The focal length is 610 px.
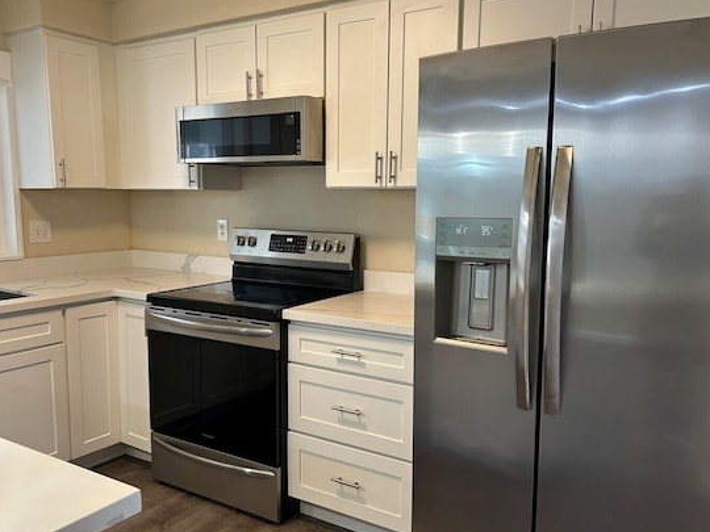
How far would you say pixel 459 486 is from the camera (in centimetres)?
183

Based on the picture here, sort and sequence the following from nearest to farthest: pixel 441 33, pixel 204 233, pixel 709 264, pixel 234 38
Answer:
1. pixel 709 264
2. pixel 441 33
3. pixel 234 38
4. pixel 204 233

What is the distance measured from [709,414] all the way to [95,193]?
3.16 m

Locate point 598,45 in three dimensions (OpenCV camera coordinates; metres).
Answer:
(0.60, -0.54, 1.52)

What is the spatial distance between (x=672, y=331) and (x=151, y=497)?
2180mm

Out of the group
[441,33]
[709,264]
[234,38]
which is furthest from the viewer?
[234,38]

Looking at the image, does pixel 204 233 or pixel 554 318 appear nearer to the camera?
pixel 554 318

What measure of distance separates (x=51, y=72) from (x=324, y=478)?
2.30m

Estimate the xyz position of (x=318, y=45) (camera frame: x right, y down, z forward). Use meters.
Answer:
(-0.15, -0.91, 2.53)

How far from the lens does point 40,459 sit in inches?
37.1

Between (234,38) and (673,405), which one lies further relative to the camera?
(234,38)

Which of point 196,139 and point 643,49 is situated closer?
point 643,49

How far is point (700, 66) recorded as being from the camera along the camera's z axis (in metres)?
1.41

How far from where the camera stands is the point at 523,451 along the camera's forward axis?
170cm

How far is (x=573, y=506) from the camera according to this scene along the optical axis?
1640 mm

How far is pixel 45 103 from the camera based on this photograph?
2969 millimetres

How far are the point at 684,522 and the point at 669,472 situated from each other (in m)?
0.13

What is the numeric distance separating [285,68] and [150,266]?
62.0 inches

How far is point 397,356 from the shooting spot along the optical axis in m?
2.10

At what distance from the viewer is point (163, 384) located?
8.80 feet

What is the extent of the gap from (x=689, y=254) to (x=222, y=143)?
193 cm

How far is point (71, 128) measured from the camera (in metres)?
3.06

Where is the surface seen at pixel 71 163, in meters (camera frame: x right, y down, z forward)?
(-1.43, -0.52, 3.06)
